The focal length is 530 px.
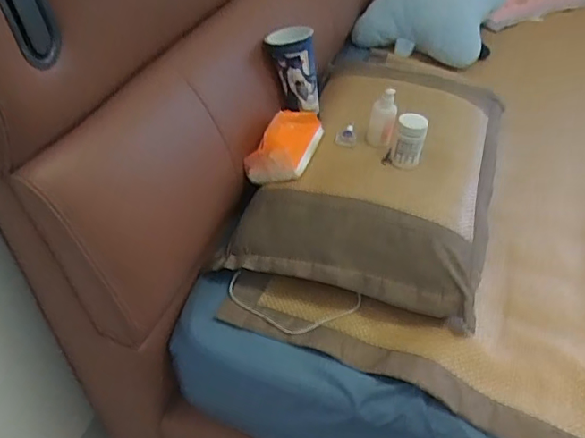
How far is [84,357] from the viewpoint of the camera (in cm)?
87.0

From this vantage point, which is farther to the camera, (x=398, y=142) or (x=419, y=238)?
(x=398, y=142)

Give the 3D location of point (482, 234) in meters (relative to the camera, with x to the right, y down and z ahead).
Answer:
(0.363, 0.030, 1.015)

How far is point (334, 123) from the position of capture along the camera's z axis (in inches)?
53.96

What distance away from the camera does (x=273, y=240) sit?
86.3cm

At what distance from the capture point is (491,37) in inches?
64.63

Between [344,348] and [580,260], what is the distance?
0.513m

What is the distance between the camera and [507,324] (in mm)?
857

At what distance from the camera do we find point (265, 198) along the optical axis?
905 mm

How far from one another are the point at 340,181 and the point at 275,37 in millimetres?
280

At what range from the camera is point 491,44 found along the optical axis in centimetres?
157.6

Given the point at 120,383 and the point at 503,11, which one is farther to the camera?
the point at 503,11

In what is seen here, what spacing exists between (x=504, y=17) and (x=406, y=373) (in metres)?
1.424

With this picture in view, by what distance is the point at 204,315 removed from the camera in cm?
84.6

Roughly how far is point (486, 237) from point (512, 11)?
117.0 cm

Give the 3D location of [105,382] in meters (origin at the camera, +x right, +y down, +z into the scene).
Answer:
(-0.321, 0.281, 0.914)

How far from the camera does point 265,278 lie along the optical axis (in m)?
0.883

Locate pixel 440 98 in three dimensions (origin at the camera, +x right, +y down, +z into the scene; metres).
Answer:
(0.324, -0.264, 1.166)

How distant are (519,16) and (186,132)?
59.56 inches

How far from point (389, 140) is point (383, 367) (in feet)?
1.399

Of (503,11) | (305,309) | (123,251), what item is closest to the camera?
(123,251)

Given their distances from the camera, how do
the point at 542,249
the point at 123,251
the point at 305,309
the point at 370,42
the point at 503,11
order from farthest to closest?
the point at 503,11 → the point at 370,42 → the point at 542,249 → the point at 305,309 → the point at 123,251
